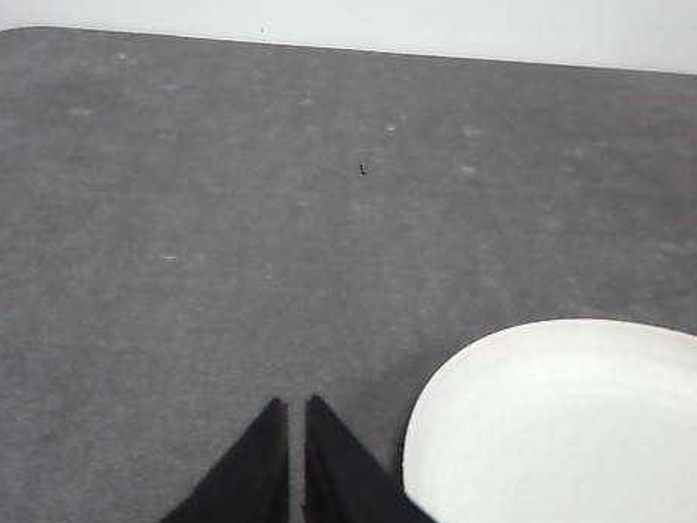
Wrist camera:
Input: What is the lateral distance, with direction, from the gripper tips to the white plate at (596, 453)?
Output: Right 4.7 inches.
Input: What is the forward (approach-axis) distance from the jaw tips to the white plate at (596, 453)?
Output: 5.1 inches.
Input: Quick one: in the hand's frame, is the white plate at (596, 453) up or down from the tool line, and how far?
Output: Down 4.1 inches.
